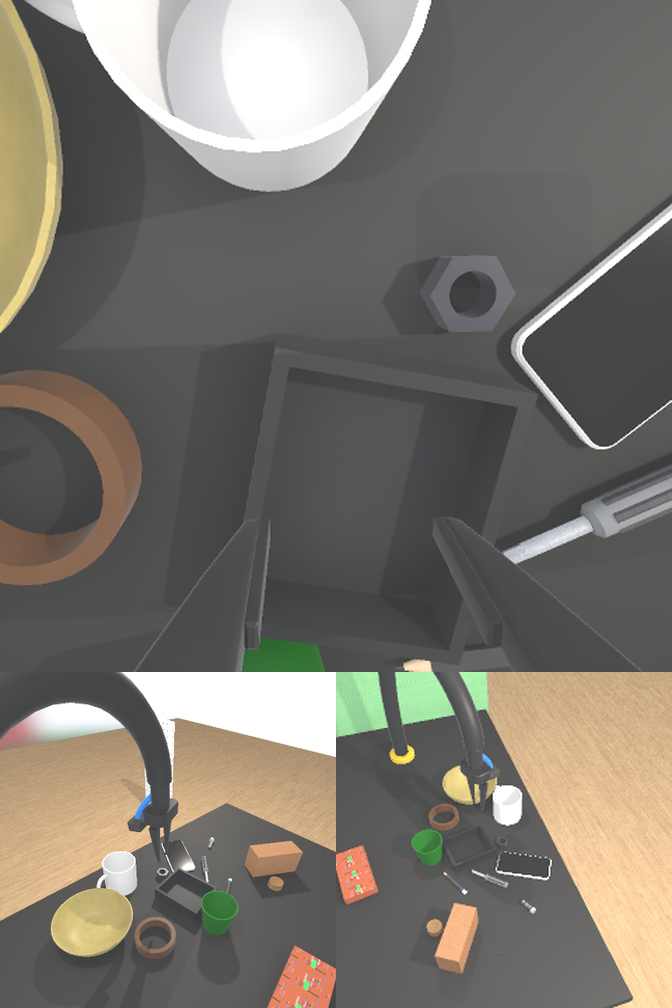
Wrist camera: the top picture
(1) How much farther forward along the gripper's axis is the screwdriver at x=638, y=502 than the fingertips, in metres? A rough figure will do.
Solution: 0.12 m
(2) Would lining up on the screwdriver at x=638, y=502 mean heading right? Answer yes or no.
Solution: Yes
